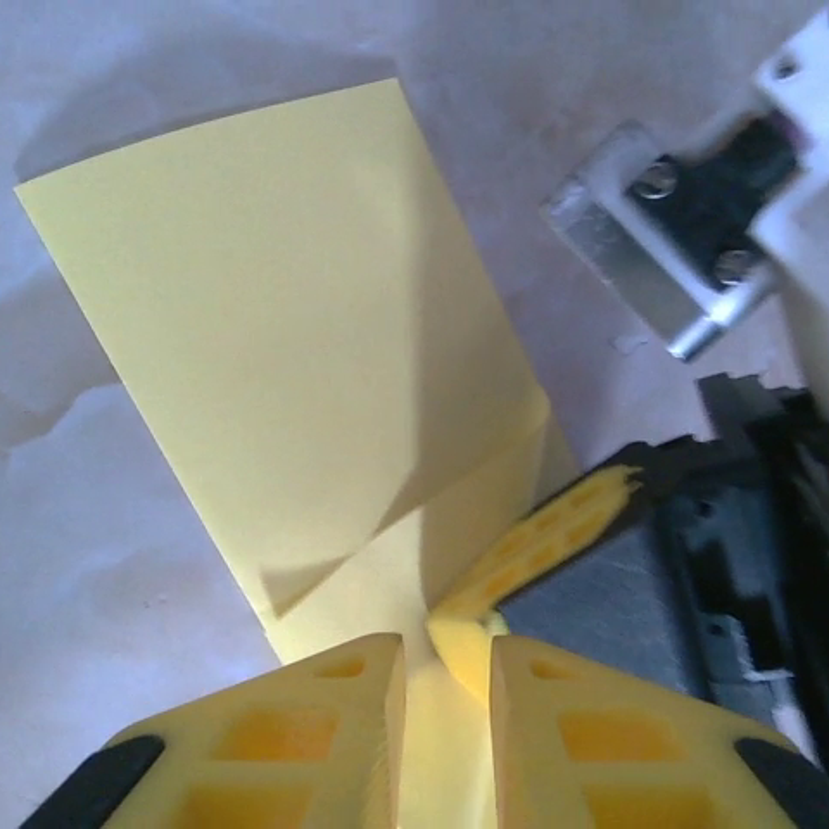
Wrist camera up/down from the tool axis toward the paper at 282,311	Up.
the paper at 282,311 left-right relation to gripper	Left.
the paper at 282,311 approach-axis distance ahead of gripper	8.5 centimetres.
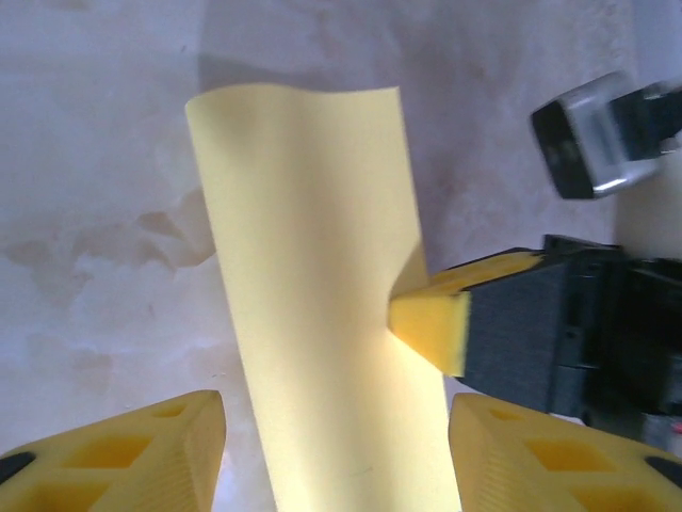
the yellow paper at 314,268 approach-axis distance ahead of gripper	7.8 centimetres.
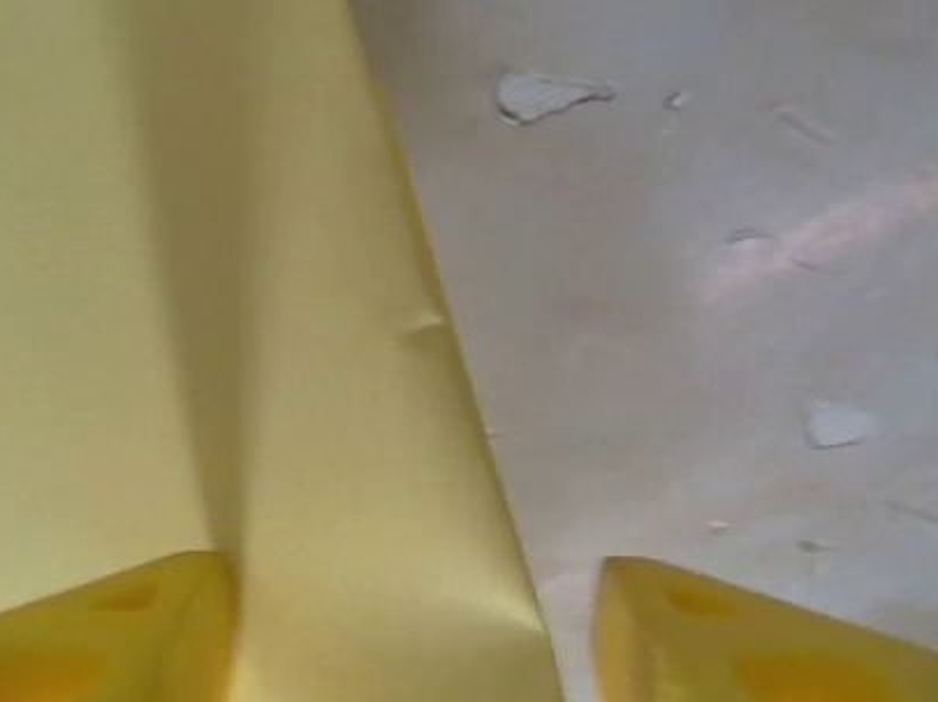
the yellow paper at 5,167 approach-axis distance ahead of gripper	2.1 centimetres.
